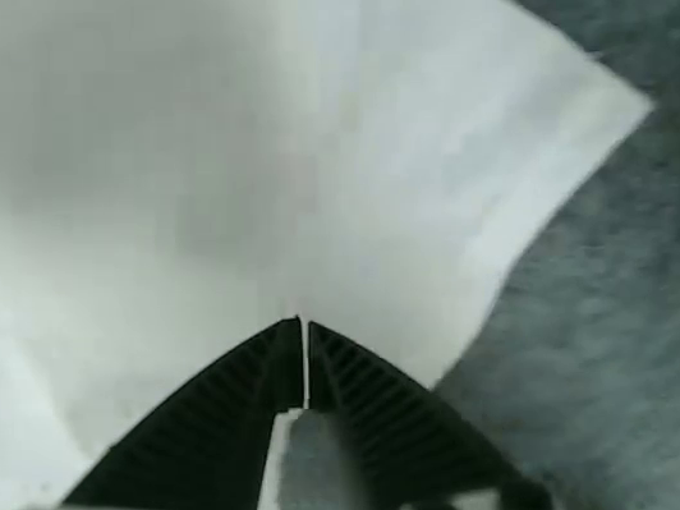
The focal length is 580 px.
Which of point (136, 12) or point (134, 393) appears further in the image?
point (134, 393)

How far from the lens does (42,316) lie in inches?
5.86

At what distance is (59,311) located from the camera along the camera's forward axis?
0.486 feet

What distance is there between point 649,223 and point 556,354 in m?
0.049

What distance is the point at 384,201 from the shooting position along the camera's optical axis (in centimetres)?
13.1

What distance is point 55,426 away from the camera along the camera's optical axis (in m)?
0.177

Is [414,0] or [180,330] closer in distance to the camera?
[414,0]

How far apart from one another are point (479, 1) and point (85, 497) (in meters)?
0.105

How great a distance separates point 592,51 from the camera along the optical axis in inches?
4.54

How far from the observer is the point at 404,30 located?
0.358ft

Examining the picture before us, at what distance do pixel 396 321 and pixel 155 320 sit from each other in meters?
0.062

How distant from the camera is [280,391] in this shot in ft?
0.385

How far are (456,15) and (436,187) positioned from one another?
3.9cm

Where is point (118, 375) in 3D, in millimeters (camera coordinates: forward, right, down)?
(165, -62, 34)

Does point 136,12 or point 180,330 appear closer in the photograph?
point 136,12

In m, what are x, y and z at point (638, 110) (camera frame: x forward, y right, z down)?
(0.125, 0.064, -0.031)

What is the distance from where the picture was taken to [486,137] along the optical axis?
12.7 cm

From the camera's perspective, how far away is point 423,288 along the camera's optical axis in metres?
0.151

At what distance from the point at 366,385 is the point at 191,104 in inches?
2.55

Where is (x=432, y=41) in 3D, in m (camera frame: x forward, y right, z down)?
(0.111, 0.018, -0.041)

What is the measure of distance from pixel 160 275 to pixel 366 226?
0.050 m
